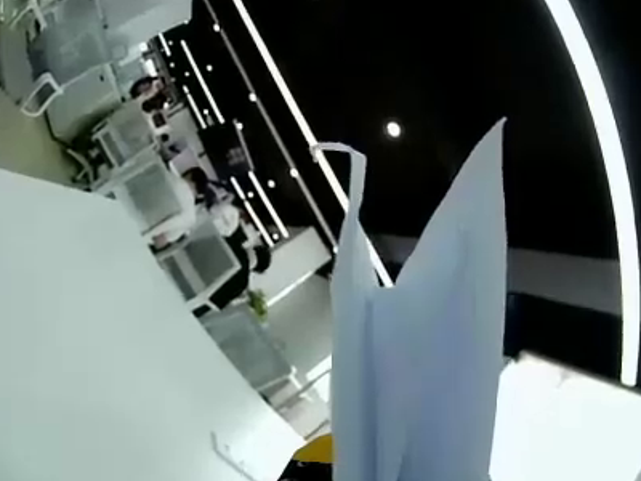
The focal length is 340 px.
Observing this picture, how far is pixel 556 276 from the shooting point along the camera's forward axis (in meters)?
2.28

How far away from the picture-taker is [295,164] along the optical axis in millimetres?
5585

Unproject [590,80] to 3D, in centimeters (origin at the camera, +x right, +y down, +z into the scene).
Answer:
(121.2, -80.6, 107.8)

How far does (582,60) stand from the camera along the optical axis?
1055 mm

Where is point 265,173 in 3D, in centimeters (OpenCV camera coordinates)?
(-111.8, -132.3, 660.8)

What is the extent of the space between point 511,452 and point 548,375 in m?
0.89

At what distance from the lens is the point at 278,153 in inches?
230.30

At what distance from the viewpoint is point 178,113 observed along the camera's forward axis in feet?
13.39

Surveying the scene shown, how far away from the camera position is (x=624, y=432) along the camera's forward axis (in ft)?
4.74

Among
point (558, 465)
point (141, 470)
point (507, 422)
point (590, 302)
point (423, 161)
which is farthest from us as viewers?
point (423, 161)

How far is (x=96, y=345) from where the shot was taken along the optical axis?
1.006 ft

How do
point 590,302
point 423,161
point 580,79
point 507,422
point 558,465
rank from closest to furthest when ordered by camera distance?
point 580,79, point 558,465, point 590,302, point 507,422, point 423,161

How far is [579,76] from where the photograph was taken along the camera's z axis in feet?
3.69

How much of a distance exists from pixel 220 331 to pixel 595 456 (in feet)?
8.86

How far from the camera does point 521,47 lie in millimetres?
1704

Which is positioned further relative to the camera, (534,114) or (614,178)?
(534,114)

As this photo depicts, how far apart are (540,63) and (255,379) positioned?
240.5 centimetres

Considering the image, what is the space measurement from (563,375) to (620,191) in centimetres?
206.1

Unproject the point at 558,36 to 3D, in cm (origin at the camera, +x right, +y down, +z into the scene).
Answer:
(139.2, -134.7, 143.1)

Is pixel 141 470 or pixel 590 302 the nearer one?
pixel 141 470

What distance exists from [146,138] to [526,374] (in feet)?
14.58

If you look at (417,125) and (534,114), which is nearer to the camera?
(534,114)

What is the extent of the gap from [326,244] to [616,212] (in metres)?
5.24
